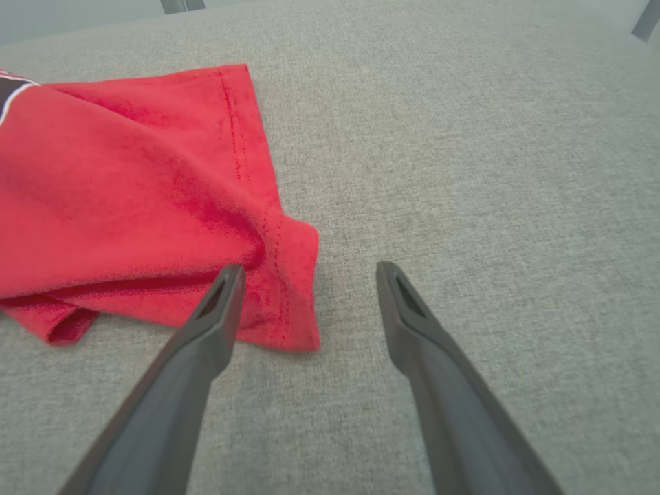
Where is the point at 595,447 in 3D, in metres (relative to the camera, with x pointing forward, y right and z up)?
(0.109, 0.082, -0.062)

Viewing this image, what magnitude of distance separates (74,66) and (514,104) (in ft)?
0.981

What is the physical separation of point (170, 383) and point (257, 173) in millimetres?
111

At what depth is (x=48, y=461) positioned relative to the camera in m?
0.099

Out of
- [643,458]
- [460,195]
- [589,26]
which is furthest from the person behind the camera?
[589,26]

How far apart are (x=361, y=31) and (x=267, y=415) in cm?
25.6

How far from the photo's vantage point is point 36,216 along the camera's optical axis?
0.131 m

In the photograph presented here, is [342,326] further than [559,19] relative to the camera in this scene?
No

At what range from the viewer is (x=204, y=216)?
137 millimetres

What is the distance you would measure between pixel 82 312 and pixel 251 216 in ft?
0.254

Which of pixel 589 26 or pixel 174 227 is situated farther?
pixel 589 26

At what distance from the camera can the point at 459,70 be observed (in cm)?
21.5

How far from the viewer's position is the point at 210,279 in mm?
127

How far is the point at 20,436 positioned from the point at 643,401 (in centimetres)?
20.8

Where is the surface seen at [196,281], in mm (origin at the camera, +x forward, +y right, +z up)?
(127, -52, -13)

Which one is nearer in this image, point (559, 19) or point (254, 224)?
point (254, 224)

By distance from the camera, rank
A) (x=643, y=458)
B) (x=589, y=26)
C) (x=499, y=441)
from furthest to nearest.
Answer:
1. (x=589, y=26)
2. (x=643, y=458)
3. (x=499, y=441)

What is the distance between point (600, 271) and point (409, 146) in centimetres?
9.5

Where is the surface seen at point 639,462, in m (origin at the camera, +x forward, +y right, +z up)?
(0.107, 0.094, -0.066)

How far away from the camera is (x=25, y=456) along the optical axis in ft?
0.326

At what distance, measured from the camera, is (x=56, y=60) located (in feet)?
0.779

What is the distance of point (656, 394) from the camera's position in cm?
11.7

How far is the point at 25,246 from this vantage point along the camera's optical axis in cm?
12.6
